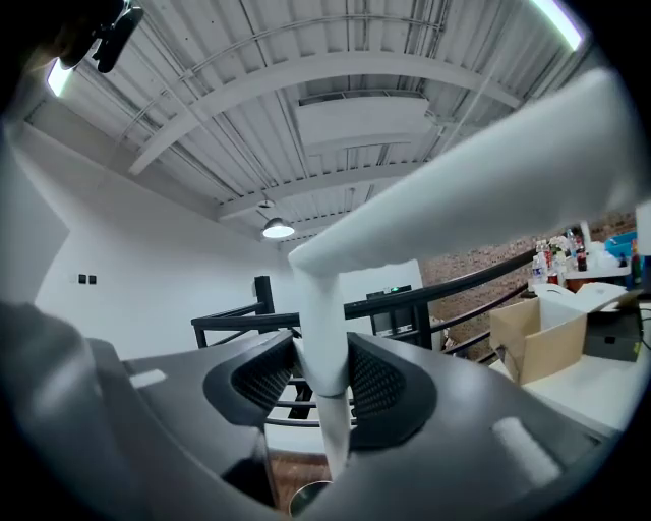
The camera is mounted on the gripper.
What's the z-distance of point (445, 273) from the camera? (in meters) Answer in JSON.
=> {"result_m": 4.22}
I want to know how far point (344, 207) is from the camera. (in meters) Answer in JSON.
=> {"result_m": 4.25}
the depth at point (368, 183)? (in meters) Answer in JSON.
=> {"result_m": 2.64}
